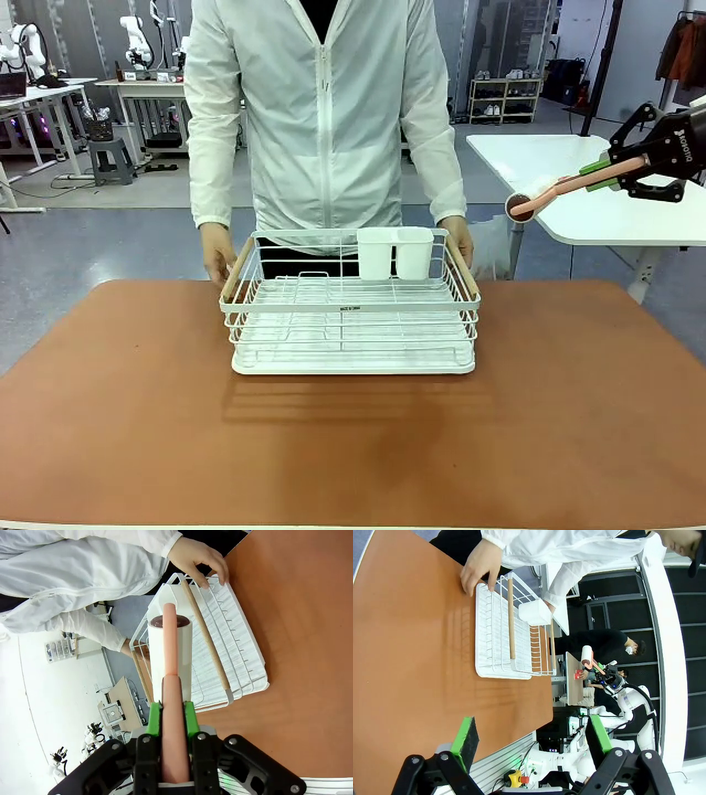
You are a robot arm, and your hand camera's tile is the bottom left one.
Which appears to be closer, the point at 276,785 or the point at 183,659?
the point at 276,785

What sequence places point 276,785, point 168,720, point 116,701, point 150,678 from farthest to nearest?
point 116,701 > point 150,678 > point 168,720 > point 276,785

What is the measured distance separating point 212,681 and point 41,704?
16.894 feet

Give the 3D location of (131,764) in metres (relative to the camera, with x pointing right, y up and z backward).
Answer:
(-0.025, -0.055, -0.100)

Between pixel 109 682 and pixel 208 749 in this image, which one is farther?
pixel 109 682

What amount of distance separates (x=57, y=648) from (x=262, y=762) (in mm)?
5801

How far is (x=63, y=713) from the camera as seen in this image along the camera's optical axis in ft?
14.539

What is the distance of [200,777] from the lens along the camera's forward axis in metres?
0.080

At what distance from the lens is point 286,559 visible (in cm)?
32.2

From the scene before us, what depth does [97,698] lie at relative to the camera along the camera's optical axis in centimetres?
496.5

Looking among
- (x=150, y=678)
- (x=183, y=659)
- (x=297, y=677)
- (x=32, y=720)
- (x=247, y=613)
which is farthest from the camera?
(x=32, y=720)

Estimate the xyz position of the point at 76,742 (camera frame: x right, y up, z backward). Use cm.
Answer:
(-252.1, -194.1, -436.0)

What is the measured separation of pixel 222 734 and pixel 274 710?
9.28 inches

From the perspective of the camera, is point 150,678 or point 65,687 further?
point 65,687

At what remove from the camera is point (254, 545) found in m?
0.373

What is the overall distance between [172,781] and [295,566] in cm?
41.1

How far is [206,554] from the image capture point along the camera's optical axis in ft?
1.282

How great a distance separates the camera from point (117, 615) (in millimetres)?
4147

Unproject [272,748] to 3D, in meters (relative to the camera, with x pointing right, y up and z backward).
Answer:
(0.253, -0.216, -0.457)

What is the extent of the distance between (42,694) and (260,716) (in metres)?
5.338

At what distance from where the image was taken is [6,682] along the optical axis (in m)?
3.897

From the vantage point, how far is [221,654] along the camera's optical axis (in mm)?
552

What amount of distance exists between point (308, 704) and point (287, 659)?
0.360 ft
